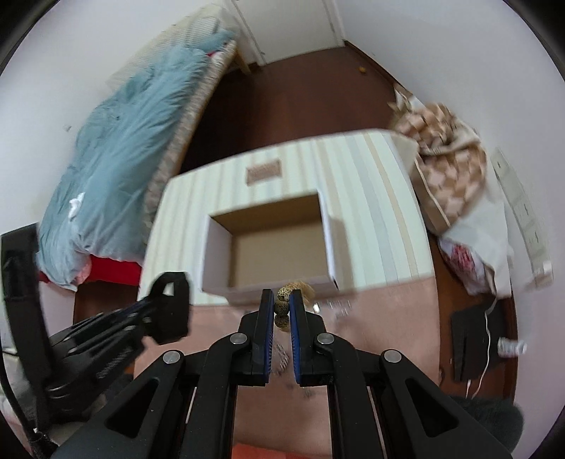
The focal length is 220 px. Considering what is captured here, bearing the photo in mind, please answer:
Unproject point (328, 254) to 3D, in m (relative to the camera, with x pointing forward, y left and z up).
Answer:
(0.240, -0.054, -0.016)

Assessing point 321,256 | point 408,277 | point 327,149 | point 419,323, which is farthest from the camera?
point 327,149

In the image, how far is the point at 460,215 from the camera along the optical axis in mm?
499

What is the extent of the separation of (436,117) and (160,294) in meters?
0.86

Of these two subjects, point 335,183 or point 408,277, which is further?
point 335,183

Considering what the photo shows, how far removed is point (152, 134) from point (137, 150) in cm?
8.8

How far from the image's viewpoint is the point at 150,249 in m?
0.46

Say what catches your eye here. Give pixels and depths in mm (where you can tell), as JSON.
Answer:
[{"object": "silver chains", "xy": [335, 305]}, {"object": "open box", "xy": [279, 244], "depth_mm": 346}, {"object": "pink mat", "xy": [381, 318], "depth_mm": 255}, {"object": "bead bracelet", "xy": [284, 300]}]

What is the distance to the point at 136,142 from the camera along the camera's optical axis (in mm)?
517

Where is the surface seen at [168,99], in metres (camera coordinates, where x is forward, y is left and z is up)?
(0.644, 0.443, 0.558)

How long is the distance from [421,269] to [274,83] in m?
1.83

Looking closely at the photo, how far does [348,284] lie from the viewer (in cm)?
28.9

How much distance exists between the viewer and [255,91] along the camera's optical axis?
4.917 feet

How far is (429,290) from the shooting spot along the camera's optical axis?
0.24m

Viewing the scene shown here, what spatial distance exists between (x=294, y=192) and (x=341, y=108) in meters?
1.05

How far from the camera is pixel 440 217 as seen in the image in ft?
1.74

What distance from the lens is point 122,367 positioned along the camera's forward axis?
8.6 cm

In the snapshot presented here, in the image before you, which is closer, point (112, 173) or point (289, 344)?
point (289, 344)
